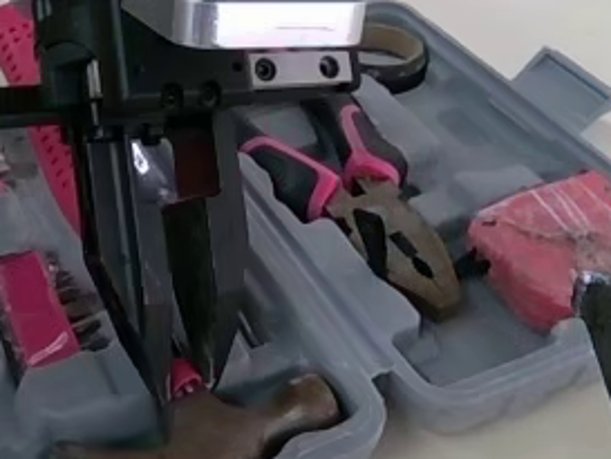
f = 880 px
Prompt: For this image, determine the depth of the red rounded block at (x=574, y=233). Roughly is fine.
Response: About 288 mm

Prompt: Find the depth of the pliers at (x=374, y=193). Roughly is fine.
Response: About 301 mm

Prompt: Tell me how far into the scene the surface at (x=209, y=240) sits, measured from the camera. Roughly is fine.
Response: About 229 mm

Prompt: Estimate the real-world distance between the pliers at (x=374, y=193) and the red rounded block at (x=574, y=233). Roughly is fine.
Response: About 64 mm

